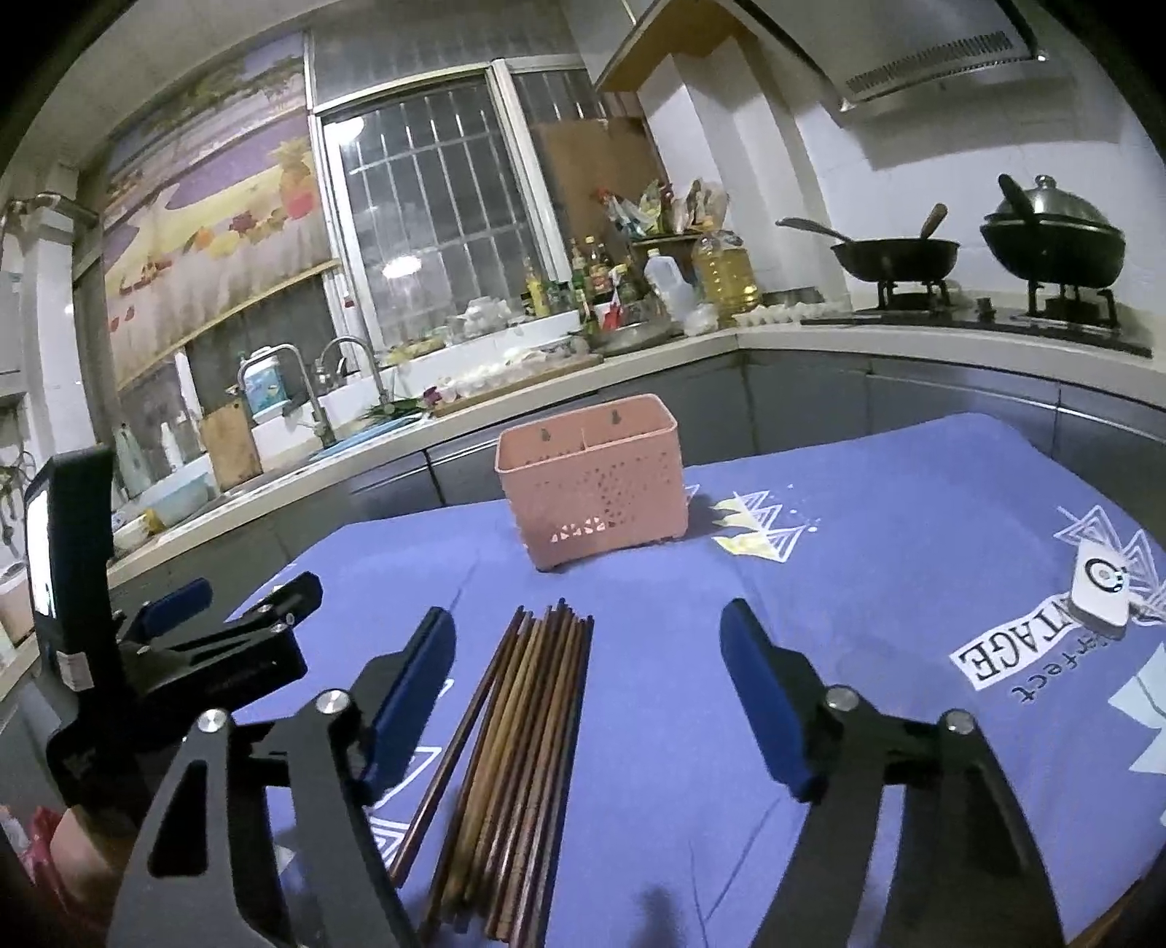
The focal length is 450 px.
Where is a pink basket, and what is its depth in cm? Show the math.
Position in the image: (592, 480)
Opposite edges: (507, 504), (681, 460)
Apparent size = √((681 - 507)² + (504 - 460)²) = 179 px
Physical size ≈ 15.9 cm
Depth = focal length · physical size / apparent size = 450 · 15.9 / 179 = 40.0 cm
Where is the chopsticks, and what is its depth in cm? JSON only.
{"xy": [517, 743], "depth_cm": 23.9}
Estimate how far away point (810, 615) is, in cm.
27.2
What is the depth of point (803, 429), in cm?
88.5
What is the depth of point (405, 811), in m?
0.205
